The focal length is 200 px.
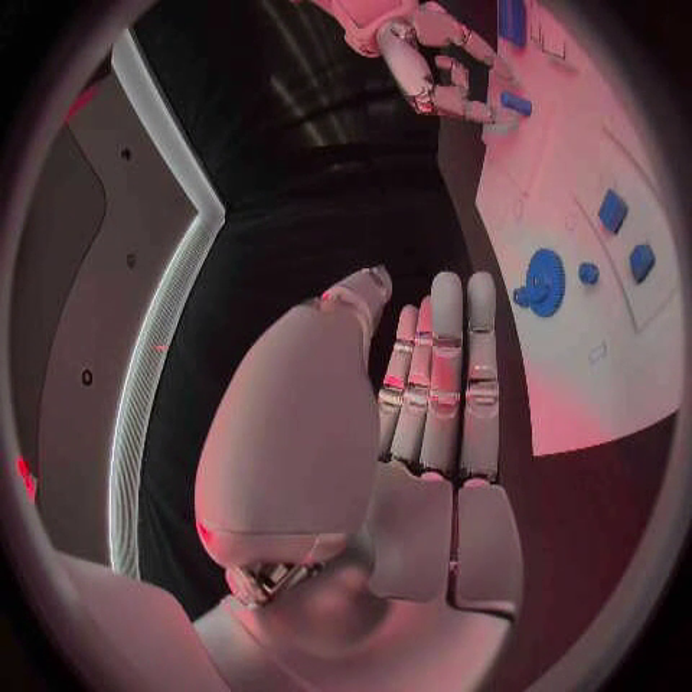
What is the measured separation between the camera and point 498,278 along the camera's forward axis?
0.924 ft

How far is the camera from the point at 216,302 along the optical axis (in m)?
1.02

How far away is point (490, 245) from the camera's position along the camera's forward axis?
11.50 inches

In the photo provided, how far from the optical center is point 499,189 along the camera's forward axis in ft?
0.72

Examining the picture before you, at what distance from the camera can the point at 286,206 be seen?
3.482 ft

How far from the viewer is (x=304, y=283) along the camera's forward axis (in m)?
0.78

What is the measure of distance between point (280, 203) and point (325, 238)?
22.68 inches

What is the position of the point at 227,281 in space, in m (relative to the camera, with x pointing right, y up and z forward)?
(-0.761, 0.319, 1.047)

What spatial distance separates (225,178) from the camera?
1.25 m

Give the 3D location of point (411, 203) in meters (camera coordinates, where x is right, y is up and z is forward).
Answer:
(0.263, 0.479, 0.713)

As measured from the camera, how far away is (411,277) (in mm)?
634

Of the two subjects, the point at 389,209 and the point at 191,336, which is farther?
the point at 191,336

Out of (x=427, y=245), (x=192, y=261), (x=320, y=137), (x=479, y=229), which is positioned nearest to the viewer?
(x=479, y=229)

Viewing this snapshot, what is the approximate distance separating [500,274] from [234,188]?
6.308 ft

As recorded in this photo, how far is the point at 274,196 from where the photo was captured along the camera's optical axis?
118.4 cm

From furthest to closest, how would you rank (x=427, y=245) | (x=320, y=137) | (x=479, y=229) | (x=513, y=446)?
1. (x=320, y=137)
2. (x=427, y=245)
3. (x=479, y=229)
4. (x=513, y=446)

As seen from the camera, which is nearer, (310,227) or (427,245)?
(427,245)

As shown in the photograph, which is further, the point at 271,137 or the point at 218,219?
the point at 218,219

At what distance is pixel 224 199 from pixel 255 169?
0.56 meters

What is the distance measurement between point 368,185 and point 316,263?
430 millimetres

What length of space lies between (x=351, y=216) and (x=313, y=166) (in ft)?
1.80

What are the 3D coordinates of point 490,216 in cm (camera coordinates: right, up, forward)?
(25.9, 18.8, 26.9)

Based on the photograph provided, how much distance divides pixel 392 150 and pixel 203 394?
55.73 inches
